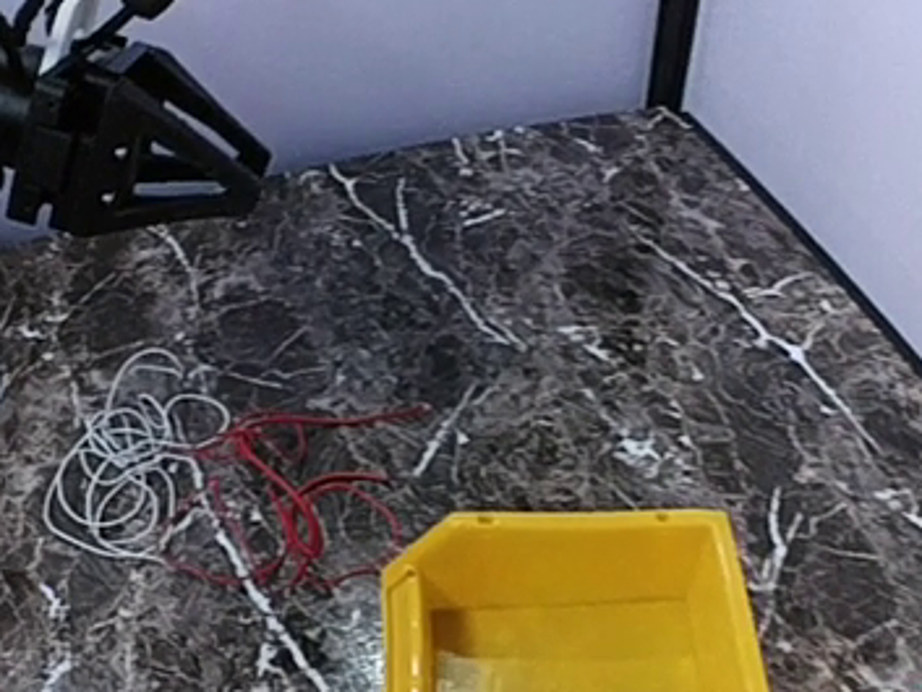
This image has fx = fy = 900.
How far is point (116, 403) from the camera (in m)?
0.580
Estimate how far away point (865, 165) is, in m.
0.661
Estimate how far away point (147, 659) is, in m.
0.464
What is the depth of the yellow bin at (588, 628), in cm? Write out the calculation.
True size: about 17.8 cm
Edges: (386, 650), (747, 606)
Apparent size = sqrt((747 - 386)^2 + (650 - 606)^2) = 364 px
Depth = focal length * true size / apparent size = 900 * 17.8 / 364 = 44.0 cm
